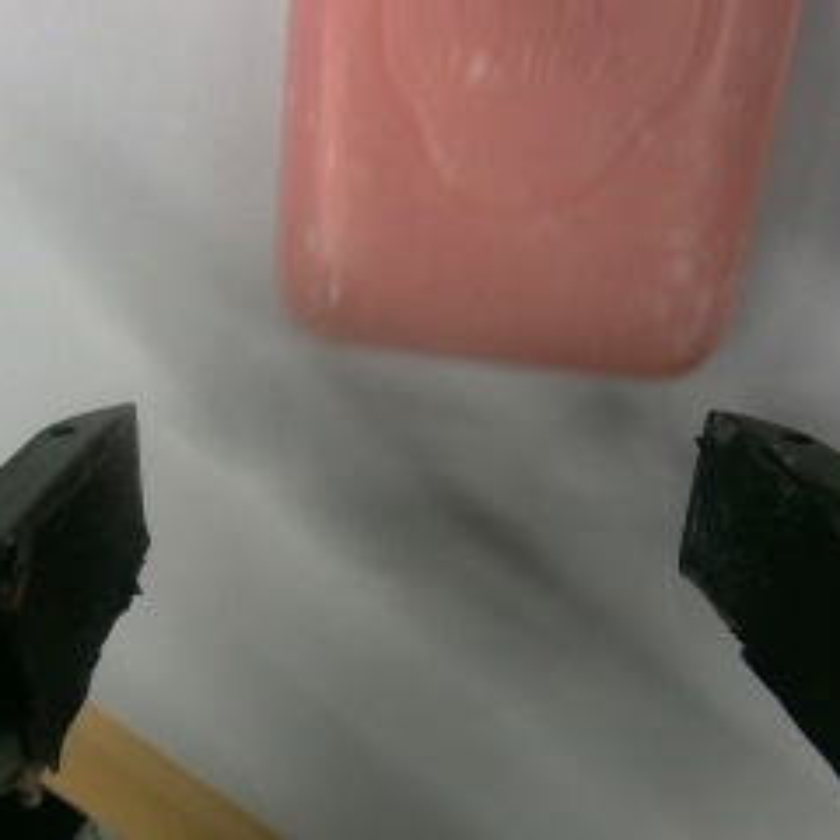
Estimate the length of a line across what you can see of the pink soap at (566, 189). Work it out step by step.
True size ≈ 5.4 cm
Endpoints: (281, 189), (757, 189)
Size in pixels = 757 − 281 = 476 px
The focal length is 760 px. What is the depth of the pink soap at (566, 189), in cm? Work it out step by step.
Distance = focal length × true size / size in pixels = 760 × 5.4 / 476 = 8.6 cm
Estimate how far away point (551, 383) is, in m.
0.121
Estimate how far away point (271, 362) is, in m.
0.125
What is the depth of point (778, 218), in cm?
11.0
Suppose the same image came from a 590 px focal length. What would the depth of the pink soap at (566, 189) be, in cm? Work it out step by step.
Distance = focal length × true size / size in pixels = 590 × 5.4 / 476 = 6.7 cm
